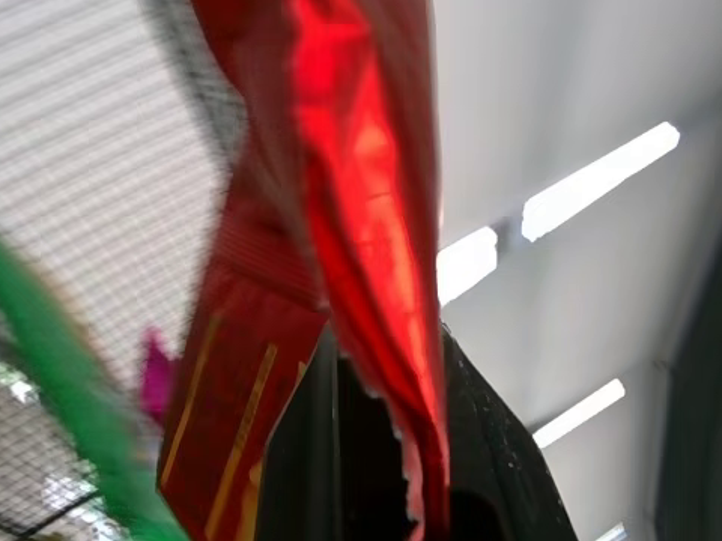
How much distance separates the camera from the point at column 217, row 280 (centimetres)? Digits only. 13.3
Tell me whether the point at column 527, row 525 is closer to the camera than the point at column 176, row 427. yes
Which is farther from the spot the photo was taken from, the point at column 194, row 532 or the point at column 283, row 438? point at column 194, row 532
what depth is the point at column 217, row 235 at
Answer in centimetres. Digits only. 13.8
Distance from the point at column 217, row 280 to the point at column 283, row 438 (centimetres)? Digits only. 7.0
How far away from the viewer does the point at column 247, row 395 sit (centimetres)? Digits only. 12.1
If I drew a straight line from the point at column 247, row 395 to the point at column 527, row 525, how long would it be (centimetres)? Digits only. 7.2
